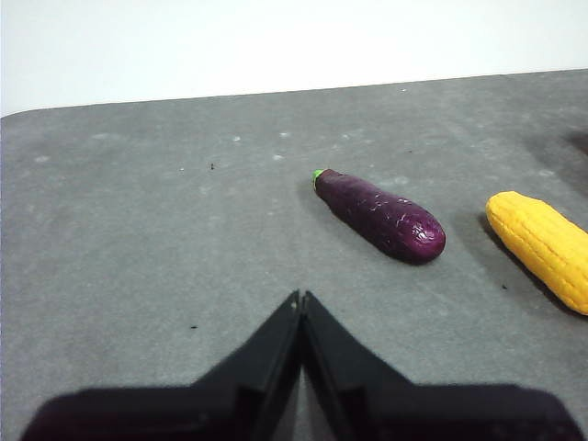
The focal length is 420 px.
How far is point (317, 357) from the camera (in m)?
0.092
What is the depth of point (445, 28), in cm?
68.9
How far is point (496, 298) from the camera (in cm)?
29.0
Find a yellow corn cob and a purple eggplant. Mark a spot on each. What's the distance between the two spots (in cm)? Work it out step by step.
Yellow corn cob: at (542, 246), depth: about 28.7 cm
Purple eggplant: at (381, 216), depth: about 32.5 cm
Difference across the image: about 10.5 cm
Depth difference = 32.5 - 28.7 = 3.8 cm
Distance = sqrt(difference across the image^2 + depth difference^2) = sqrt(10.5^2 + 3.8^2) = 11.2 cm
